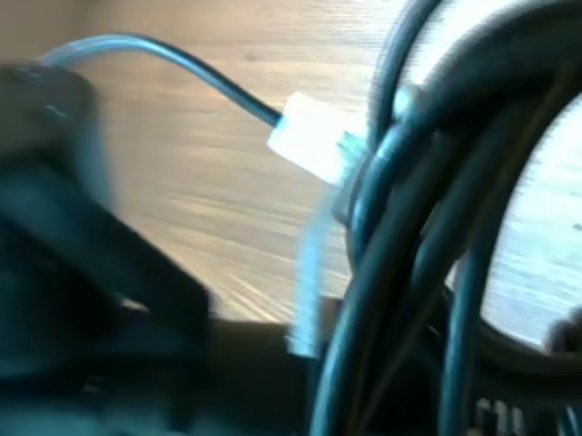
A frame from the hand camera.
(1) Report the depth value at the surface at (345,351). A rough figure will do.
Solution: 3in.
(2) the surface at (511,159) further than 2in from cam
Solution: Yes.
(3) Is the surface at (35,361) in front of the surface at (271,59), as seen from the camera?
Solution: Yes.
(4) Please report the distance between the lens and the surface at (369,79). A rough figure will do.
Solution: 15in.
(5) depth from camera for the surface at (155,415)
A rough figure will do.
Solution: 7in.
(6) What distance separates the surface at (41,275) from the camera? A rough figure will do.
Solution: 6in.
